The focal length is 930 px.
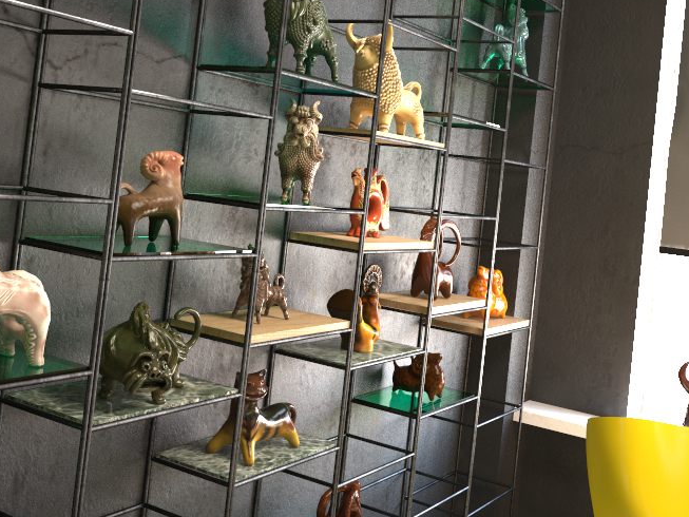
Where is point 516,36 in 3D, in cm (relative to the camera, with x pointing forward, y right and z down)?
(349, 66, -84)

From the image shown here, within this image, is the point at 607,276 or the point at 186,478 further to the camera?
the point at 607,276

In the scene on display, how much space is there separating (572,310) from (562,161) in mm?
668

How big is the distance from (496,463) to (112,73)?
2667 millimetres

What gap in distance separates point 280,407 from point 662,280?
2.36m

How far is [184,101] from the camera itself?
77.3 inches

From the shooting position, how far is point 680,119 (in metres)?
3.98

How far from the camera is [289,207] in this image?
2.38 m

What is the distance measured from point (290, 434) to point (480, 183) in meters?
1.79

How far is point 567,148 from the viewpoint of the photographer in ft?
13.9

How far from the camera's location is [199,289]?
254cm

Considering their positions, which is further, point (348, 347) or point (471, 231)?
point (471, 231)

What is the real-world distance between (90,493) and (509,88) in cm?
209

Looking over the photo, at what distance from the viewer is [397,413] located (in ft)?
10.6

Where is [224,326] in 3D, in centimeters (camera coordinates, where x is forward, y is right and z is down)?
(240, -30, 17)

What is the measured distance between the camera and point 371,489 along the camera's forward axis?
3.56 m

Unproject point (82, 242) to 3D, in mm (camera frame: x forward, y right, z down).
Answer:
(2016, -564, -36)

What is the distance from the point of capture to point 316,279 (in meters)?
3.02

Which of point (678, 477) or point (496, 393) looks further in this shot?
point (496, 393)

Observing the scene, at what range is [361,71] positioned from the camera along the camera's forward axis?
2.80m

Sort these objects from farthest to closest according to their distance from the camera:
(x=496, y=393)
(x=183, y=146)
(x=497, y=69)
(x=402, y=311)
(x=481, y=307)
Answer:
(x=496, y=393) → (x=497, y=69) → (x=481, y=307) → (x=402, y=311) → (x=183, y=146)

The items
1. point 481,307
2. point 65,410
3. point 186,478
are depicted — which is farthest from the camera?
point 481,307

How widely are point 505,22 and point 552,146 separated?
2.28 feet
